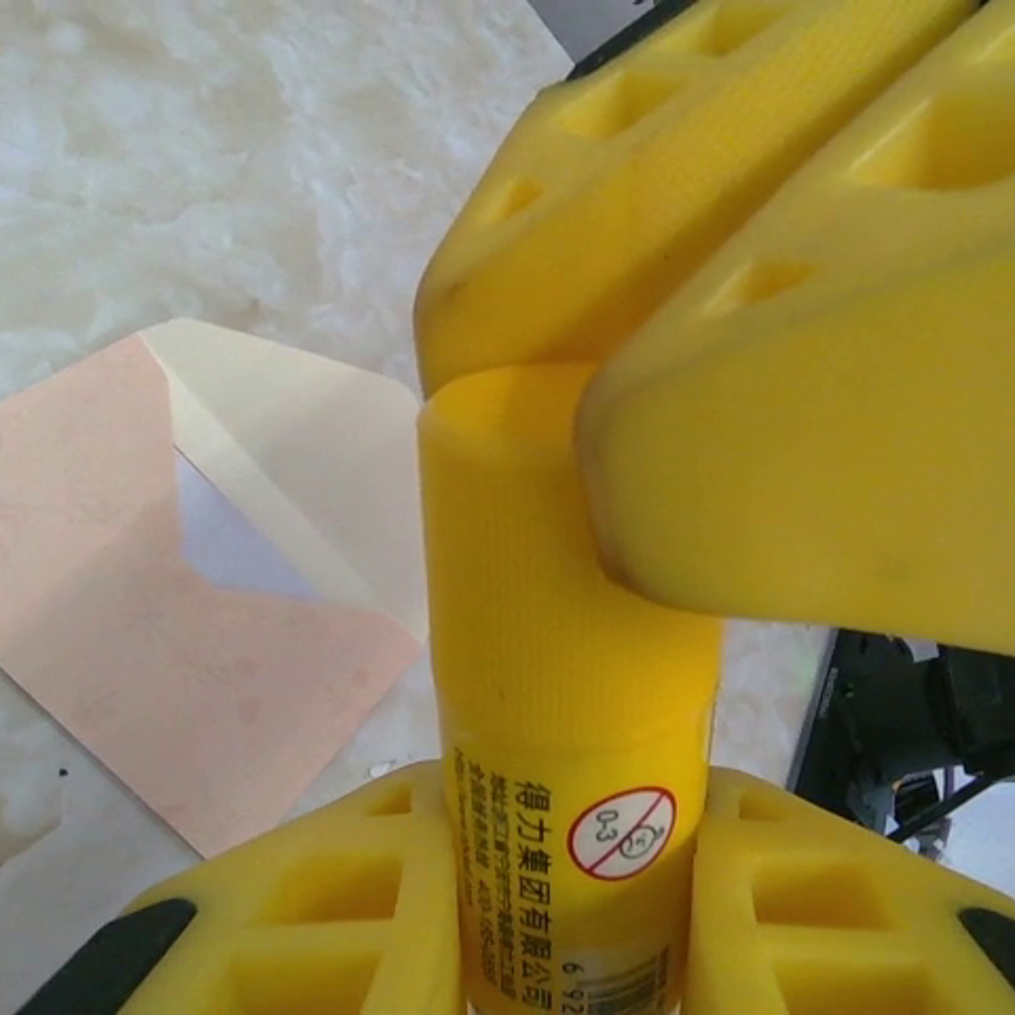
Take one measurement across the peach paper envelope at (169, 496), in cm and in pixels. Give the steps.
Actual size ≈ 16.1 cm
Opposite edges: (44, 380), (382, 694)
Apparent size = √((382 − 44)² + (694 − 380)²) = 461 px
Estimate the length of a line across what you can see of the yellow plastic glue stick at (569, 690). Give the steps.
Actual size ≈ 2.2 cm
Opposite edges: (438, 698), (715, 683)
Apparent size = √((715 − 438)² + (698 − 683)²) = 277 px
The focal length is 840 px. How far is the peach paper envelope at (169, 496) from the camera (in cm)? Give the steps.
Distance from the camera = focal length × actual size ÷ apparent size = 840 × 16.1 ÷ 461 = 29.3 cm
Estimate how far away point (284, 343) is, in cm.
34.9
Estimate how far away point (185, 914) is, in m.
0.062
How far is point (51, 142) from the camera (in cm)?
31.2
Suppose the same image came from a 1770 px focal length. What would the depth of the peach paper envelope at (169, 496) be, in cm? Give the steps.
Distance from the camera = focal length × actual size ÷ apparent size = 1770 × 16.1 ÷ 461 = 61.8 cm
